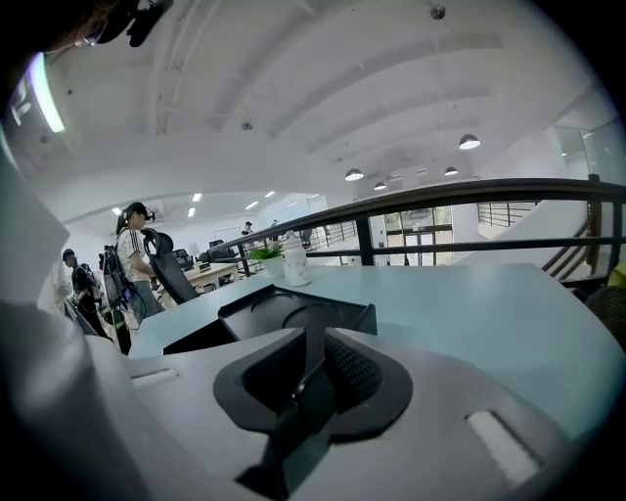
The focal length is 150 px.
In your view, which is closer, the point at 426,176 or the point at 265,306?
the point at 265,306

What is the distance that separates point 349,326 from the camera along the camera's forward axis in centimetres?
17.4

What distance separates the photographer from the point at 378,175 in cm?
591.8

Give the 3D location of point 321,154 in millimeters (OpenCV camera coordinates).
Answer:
(322, -3548, 4689)

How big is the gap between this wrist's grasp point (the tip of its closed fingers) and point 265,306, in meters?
0.181

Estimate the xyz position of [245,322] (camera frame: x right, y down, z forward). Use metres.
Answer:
(-0.110, 0.112, 0.220)

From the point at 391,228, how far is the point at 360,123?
5.435 meters

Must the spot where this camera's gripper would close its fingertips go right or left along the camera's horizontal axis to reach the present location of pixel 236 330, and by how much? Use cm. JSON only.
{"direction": "left", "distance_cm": 11.0}

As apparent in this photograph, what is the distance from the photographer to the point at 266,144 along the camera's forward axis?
345.7 centimetres

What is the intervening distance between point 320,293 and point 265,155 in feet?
14.367

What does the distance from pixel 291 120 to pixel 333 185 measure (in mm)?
3187

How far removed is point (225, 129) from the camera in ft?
8.296

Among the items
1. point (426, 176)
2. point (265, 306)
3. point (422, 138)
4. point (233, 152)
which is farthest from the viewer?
point (426, 176)

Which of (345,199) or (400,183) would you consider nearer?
(400,183)

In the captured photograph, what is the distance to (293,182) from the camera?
14.541 feet

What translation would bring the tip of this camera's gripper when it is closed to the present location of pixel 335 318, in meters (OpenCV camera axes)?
(0.040, 0.037, 0.090)

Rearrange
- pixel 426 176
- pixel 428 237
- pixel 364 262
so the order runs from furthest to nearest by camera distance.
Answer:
pixel 428 237
pixel 426 176
pixel 364 262

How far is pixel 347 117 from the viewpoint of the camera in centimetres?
308.1

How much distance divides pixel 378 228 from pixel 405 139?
4.416 metres

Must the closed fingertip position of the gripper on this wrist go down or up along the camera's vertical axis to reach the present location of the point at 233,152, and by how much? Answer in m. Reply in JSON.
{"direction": "up", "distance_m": 2.500}

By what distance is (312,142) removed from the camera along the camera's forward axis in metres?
4.103

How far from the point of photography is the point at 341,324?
0.598 ft

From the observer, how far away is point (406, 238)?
6.913 m

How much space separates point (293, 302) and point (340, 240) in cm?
649.8

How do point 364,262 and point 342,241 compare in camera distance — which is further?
point 342,241

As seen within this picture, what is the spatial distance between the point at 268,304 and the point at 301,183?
16.526ft

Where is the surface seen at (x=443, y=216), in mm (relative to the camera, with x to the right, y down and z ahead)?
(6072, -1730, 5452)
